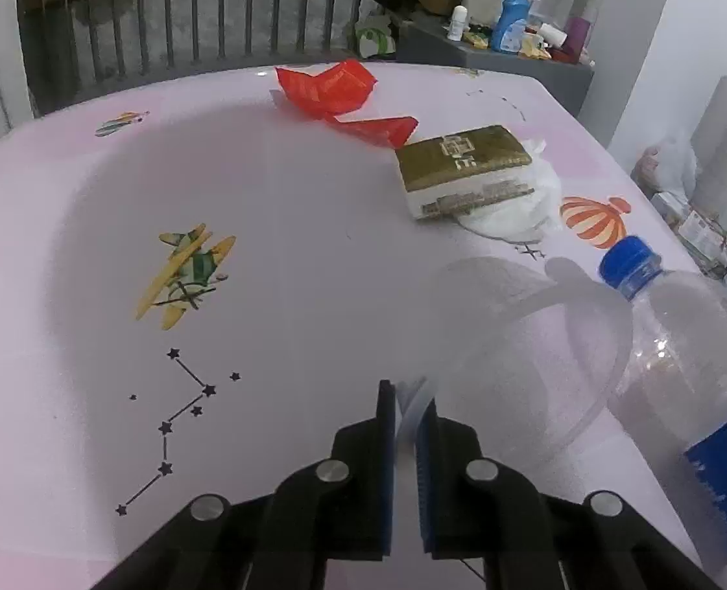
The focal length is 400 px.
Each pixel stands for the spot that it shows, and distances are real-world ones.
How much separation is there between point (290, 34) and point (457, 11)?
1.458 metres

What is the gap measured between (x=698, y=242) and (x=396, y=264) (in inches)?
52.08

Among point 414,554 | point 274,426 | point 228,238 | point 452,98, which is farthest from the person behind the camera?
point 452,98

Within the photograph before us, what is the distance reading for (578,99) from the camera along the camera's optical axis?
106.4 cm

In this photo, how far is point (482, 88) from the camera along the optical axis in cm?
40.9

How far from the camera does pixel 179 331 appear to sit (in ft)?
0.552

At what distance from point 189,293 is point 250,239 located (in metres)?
0.047

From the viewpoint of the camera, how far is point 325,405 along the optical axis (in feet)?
0.499

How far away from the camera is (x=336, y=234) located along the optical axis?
0.219 meters

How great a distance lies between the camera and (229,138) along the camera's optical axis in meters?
0.286

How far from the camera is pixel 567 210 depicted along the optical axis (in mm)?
260

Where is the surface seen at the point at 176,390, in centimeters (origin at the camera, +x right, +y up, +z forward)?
(-7.8, -3.9, 14.9)

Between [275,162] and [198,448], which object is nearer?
[198,448]

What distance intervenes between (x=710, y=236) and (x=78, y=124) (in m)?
1.587

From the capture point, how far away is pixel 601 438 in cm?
14.4

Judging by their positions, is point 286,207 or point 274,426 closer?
point 274,426

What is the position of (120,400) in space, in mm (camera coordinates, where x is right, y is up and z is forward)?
(-103, -44, 142)

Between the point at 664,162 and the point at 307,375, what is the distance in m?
1.584

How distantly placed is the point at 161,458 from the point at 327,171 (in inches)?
7.96

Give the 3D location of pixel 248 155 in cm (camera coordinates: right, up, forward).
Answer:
(-8.5, 10.1, 27.0)

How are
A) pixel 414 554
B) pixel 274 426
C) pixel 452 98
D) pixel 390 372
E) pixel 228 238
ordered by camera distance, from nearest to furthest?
1. pixel 414 554
2. pixel 274 426
3. pixel 390 372
4. pixel 228 238
5. pixel 452 98

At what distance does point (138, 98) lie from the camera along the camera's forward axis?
345mm

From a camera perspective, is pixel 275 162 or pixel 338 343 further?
pixel 275 162
